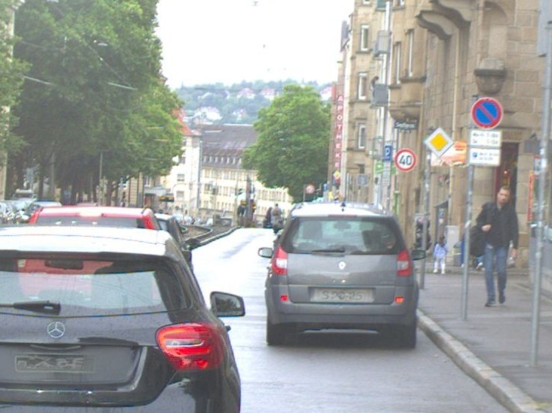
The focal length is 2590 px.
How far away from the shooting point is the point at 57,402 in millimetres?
11593

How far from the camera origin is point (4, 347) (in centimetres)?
1161

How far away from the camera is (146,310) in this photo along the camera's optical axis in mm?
11695

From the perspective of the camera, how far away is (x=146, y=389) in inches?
458

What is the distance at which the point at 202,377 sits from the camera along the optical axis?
38.6 feet

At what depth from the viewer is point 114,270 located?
11758 mm

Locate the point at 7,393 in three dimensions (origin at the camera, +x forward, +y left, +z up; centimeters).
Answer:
(1163, 121, -84)

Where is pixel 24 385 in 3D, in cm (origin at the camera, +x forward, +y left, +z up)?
(1161, 113, -80)

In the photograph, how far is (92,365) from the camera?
1162cm

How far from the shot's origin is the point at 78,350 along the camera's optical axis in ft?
38.1

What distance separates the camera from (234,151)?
1203 centimetres
